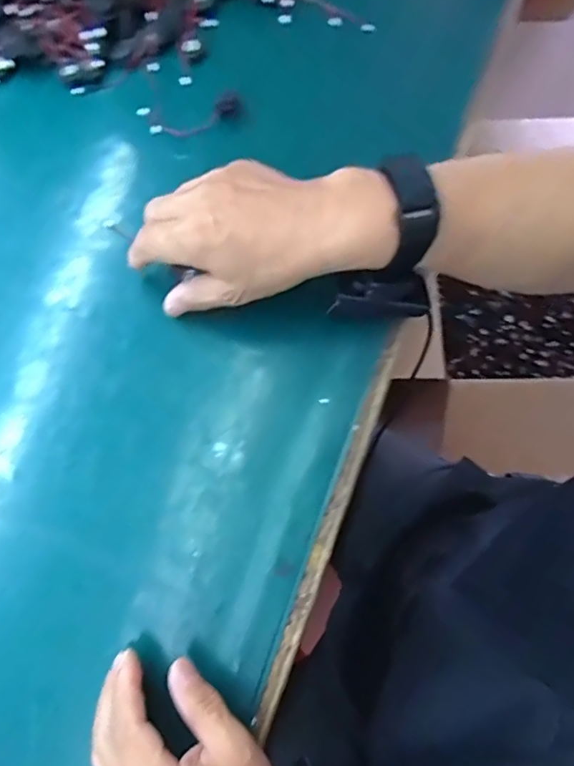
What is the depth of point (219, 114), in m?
0.422
